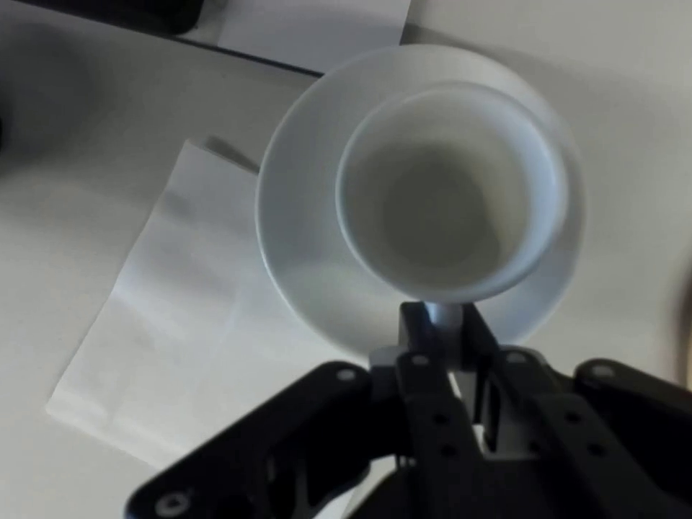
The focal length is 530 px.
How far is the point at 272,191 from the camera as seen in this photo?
0.172 meters

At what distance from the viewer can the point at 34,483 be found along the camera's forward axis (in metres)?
0.201

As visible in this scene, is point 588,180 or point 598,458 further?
point 588,180

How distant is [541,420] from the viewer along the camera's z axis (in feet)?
0.316

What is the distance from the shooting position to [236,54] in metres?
0.202

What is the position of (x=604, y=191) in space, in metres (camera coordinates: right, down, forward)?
(0.098, -0.026, 0.201)

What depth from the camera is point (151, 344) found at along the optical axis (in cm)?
20.1

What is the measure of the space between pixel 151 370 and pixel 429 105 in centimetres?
14.0

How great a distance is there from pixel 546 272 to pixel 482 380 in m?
0.065

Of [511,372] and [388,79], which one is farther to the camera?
[388,79]

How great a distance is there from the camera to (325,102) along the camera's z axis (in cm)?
17.4

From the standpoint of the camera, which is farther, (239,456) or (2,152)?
(2,152)

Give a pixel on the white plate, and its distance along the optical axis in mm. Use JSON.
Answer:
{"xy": [298, 208], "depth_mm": 172}

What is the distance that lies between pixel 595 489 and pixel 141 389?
0.169m

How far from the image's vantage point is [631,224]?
0.201 meters

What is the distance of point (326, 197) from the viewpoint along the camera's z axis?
172 mm

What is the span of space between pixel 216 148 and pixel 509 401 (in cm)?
14.3

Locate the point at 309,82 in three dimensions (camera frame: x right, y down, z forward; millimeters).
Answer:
(-14, -68, 204)
